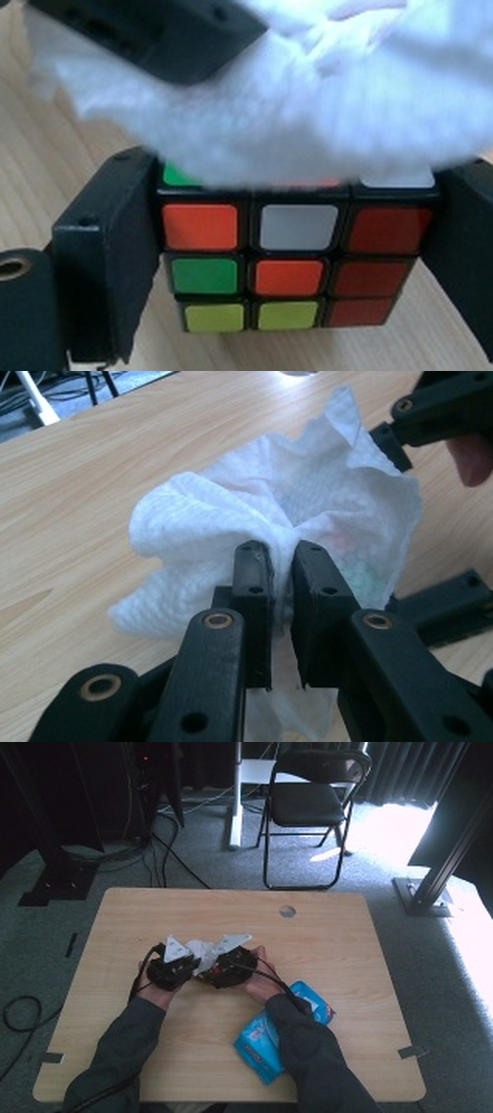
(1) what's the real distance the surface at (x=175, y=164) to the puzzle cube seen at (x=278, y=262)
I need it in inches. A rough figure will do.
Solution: 1 in
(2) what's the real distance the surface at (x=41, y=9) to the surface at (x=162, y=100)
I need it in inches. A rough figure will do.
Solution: 1 in
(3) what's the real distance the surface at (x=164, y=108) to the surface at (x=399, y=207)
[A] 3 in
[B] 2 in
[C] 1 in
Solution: B
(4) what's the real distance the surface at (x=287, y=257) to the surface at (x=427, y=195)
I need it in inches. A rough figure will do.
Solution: 1 in
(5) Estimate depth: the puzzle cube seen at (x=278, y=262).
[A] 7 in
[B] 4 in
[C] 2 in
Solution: B
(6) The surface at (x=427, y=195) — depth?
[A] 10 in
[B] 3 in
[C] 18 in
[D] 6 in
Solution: B
